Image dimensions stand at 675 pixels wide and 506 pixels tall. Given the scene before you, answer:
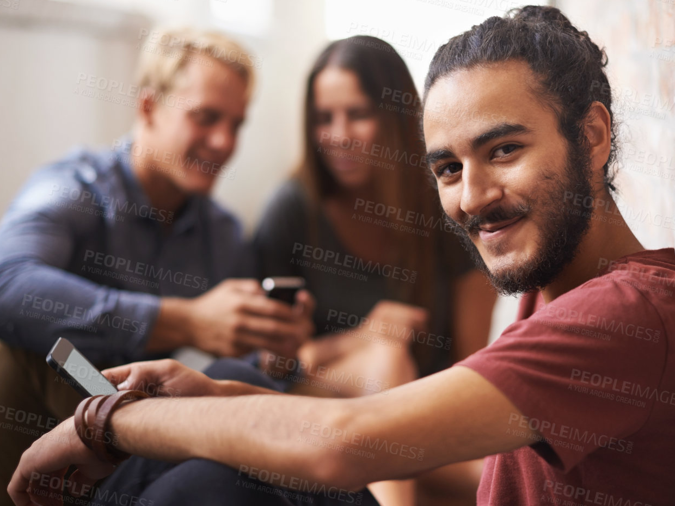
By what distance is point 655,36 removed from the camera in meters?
1.08

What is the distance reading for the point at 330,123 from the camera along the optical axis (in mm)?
2168

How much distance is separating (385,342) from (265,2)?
2.94m

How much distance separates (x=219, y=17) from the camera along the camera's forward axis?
4.26m

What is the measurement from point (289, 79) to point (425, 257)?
244cm

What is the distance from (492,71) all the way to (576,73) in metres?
0.12

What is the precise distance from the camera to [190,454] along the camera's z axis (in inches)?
32.6

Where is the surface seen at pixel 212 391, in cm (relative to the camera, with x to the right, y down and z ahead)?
(-18, 20, 104)

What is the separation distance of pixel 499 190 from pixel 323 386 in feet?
3.97

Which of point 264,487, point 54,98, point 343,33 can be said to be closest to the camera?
point 264,487

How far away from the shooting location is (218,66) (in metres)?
2.20

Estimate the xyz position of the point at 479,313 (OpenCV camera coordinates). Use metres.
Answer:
(0.41, 0.17, 2.07)

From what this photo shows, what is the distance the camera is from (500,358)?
2.22ft

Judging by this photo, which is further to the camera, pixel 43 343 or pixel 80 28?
pixel 80 28

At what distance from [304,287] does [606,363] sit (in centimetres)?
147

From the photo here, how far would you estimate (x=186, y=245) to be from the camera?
2197mm

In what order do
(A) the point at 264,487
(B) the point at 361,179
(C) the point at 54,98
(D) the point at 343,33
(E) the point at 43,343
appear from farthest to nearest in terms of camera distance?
(D) the point at 343,33
(C) the point at 54,98
(B) the point at 361,179
(E) the point at 43,343
(A) the point at 264,487

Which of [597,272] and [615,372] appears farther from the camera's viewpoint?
[597,272]

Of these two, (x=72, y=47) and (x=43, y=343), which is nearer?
(x=43, y=343)

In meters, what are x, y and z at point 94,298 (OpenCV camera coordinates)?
(-0.56, 0.11, 1.69)

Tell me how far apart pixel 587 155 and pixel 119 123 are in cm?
355

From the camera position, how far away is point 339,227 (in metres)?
2.21

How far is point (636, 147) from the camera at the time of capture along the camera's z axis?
128 cm
